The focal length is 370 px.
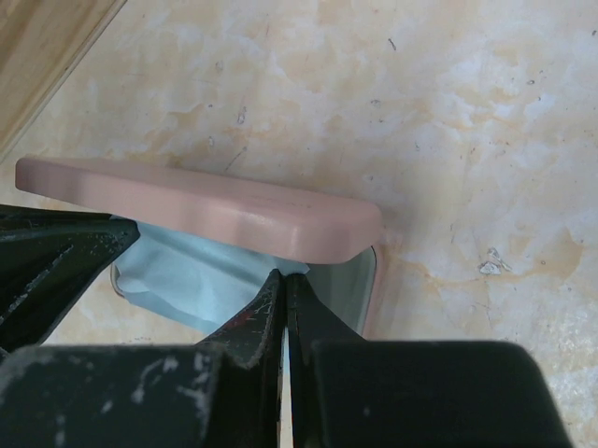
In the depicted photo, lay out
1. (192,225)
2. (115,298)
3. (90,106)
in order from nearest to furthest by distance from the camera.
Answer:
(192,225)
(115,298)
(90,106)

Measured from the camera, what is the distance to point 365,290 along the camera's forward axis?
0.578 feet

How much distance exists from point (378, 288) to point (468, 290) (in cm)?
4.0

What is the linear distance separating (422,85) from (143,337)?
0.220 m

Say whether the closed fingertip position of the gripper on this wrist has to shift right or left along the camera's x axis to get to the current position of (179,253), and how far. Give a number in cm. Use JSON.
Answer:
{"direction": "left", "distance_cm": 6.1}

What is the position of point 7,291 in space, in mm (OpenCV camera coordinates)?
(-123, 27, 152)

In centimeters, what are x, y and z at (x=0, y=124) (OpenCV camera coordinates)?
(-23.4, -8.0, 28.4)

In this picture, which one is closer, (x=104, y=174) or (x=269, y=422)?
(x=269, y=422)

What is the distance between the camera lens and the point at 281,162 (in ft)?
0.668

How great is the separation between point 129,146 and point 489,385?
26.5 cm

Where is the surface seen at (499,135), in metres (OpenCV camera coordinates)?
(0.090, -0.041, 0.162)

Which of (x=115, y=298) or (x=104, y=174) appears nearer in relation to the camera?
(x=104, y=174)

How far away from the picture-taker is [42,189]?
0.154 meters

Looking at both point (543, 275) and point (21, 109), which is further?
point (21, 109)

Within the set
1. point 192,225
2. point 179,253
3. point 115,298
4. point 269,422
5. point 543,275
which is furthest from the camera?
point 115,298

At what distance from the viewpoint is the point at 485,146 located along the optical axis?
0.164 m

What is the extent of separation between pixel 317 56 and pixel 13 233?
0.547 feet

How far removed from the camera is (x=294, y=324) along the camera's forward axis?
90 mm

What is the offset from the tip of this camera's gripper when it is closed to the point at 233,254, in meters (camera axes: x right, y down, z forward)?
(-0.029, -0.007, 0.031)

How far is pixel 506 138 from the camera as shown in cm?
16.1

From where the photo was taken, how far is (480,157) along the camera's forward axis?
0.165 metres

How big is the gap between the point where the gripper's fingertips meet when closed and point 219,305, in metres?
0.060

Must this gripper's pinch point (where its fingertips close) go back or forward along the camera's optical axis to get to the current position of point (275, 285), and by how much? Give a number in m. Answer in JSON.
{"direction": "back", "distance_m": 0.028}

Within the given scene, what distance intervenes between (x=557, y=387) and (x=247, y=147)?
0.614 ft

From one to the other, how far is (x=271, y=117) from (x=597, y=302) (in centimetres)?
17.6

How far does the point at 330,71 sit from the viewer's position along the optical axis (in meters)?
0.196

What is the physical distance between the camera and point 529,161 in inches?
6.18
